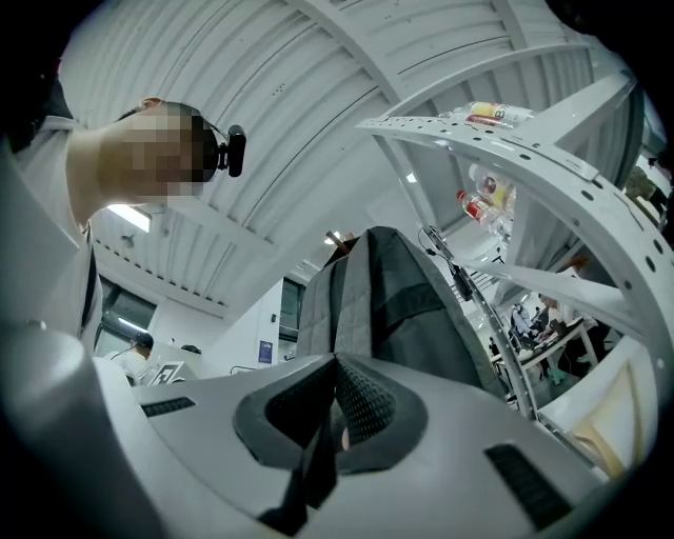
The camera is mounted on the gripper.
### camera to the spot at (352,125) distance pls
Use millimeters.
About 1001 mm.

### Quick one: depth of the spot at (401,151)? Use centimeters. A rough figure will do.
About 40 cm.

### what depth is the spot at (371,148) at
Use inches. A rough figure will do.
About 45 in.

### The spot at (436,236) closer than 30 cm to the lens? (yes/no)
No.

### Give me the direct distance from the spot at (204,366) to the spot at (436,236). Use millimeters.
About 3786 mm.

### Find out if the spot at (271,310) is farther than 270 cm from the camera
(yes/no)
Yes.

